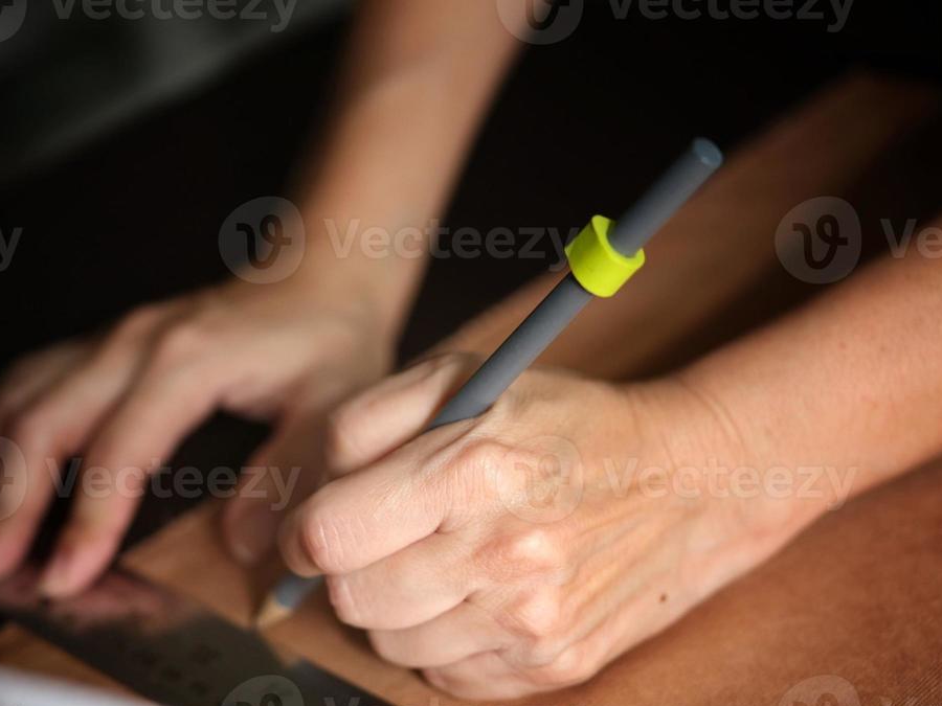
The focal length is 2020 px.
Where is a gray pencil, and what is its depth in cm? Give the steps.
Position in the image: (539, 328)
Opposite edges: (262, 623), (714, 147)
Size in the image = √((714 − 262)² + (623 − 147)²) = 656 px
True size ≈ 16.0 cm
Depth = focal length × true size ÷ size in the image = 2020 × 16.0 ÷ 656 = 49.3 cm
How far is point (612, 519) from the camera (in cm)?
53.2
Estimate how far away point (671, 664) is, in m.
0.54
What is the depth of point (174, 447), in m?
0.63
